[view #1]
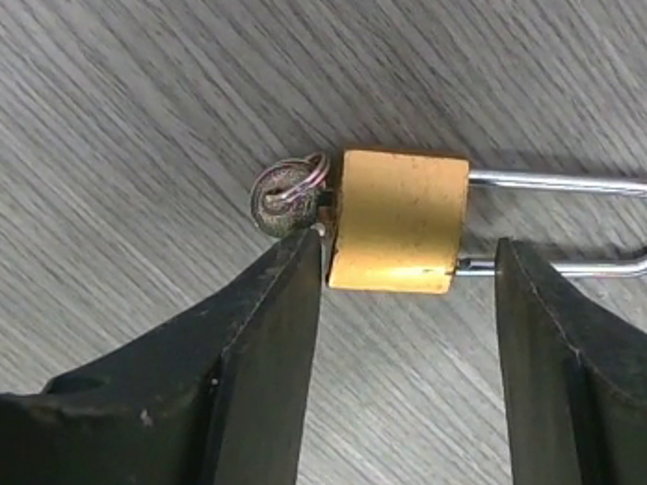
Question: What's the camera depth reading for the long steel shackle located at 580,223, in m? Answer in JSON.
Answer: {"result_m": 0.159}

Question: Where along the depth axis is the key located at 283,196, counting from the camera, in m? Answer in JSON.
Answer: {"result_m": 0.156}

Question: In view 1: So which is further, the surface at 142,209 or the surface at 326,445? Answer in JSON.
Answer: {"result": "surface at 326,445"}

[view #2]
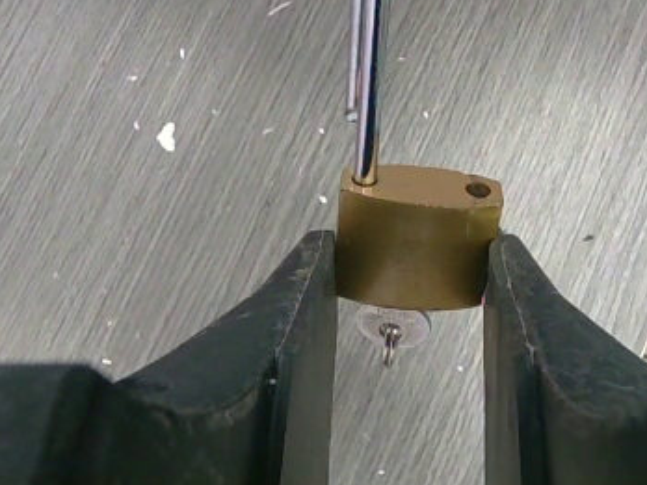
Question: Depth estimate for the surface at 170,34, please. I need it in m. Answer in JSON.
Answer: {"result_m": 0.282}

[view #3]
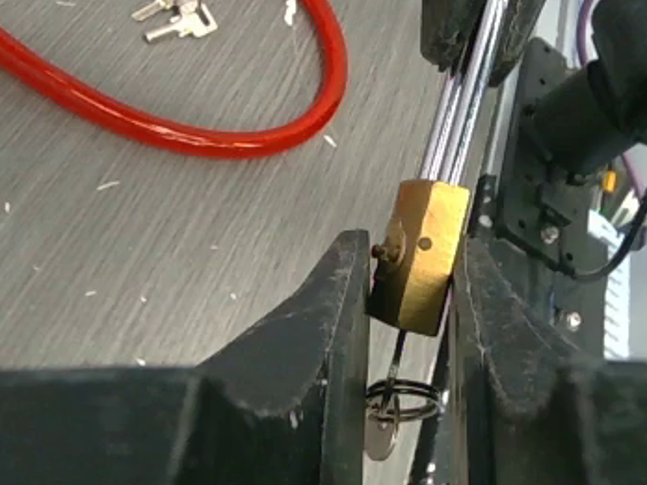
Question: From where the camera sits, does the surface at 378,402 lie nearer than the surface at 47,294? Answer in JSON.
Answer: {"result": true}

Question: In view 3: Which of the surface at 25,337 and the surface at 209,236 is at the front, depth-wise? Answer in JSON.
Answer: {"result": "surface at 25,337"}

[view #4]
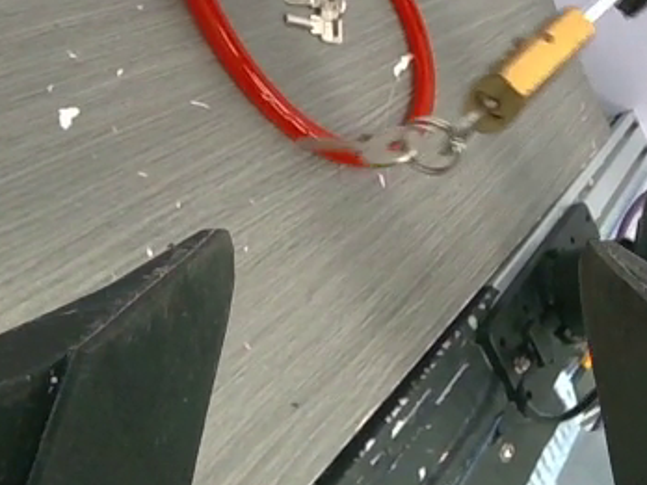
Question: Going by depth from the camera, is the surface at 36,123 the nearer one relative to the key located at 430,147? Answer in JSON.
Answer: {"result": false}

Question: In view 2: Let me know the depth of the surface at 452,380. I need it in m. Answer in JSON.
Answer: {"result_m": 0.259}

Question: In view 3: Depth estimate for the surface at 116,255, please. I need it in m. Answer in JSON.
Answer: {"result_m": 0.308}

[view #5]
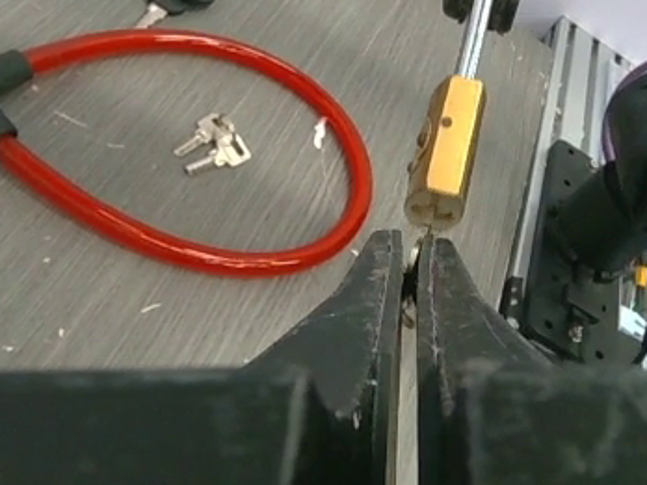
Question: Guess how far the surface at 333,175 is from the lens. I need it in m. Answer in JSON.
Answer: {"result_m": 0.455}

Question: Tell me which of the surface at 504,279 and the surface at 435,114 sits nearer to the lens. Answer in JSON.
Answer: {"result": "surface at 435,114"}

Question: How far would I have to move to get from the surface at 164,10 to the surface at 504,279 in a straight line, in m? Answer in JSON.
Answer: {"result_m": 0.278}

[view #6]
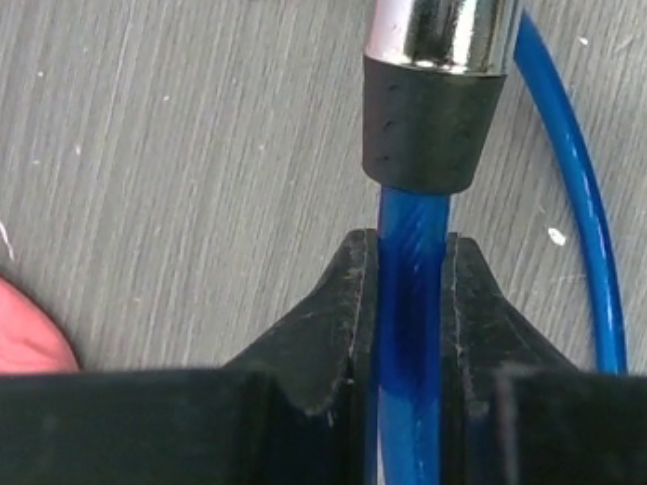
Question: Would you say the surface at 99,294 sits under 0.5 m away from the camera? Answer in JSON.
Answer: {"result": true}

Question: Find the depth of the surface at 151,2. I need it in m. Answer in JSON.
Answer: {"result_m": 0.340}

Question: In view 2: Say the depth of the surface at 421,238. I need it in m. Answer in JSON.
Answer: {"result_m": 0.131}

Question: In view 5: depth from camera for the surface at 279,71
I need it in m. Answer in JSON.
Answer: {"result_m": 0.473}

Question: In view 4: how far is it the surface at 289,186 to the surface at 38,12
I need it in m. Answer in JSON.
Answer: {"result_m": 0.138}

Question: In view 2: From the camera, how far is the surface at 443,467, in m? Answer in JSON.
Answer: {"result_m": 0.256}

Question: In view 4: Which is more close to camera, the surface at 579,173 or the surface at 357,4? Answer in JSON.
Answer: {"result": "surface at 357,4"}

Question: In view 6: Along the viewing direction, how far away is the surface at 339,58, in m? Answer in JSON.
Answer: {"result_m": 0.312}

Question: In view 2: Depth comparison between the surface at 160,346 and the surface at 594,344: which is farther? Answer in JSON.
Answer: {"result": "surface at 160,346"}

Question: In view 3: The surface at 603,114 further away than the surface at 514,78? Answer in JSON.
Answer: {"result": false}

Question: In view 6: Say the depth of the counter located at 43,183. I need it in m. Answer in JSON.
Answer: {"result_m": 0.373}

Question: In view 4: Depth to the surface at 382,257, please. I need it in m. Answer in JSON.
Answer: {"result_m": 0.410}

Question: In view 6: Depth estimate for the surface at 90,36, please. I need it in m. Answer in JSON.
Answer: {"result_m": 0.354}

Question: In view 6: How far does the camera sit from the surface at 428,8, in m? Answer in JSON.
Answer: {"result_m": 0.105}

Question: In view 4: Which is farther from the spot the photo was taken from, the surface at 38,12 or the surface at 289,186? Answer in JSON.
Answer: {"result": "surface at 289,186"}

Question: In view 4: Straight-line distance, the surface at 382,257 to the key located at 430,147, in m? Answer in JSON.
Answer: {"result_m": 0.247}

